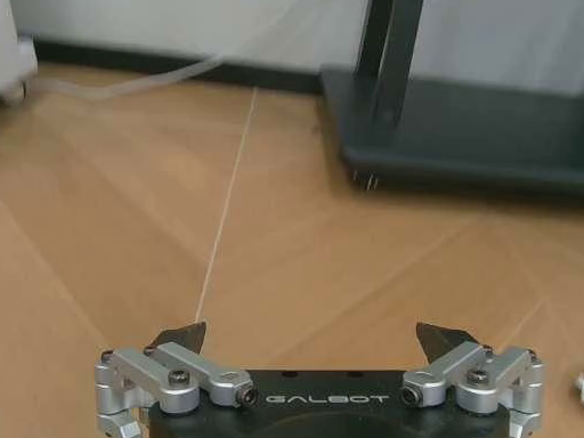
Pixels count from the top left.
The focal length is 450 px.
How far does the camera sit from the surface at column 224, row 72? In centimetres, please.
~99.9 cm

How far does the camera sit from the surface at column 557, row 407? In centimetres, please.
~41.4 cm

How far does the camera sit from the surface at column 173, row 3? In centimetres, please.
~93.3 cm

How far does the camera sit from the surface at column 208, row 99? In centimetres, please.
~94.2 cm

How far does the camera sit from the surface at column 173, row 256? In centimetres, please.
~52.1 cm

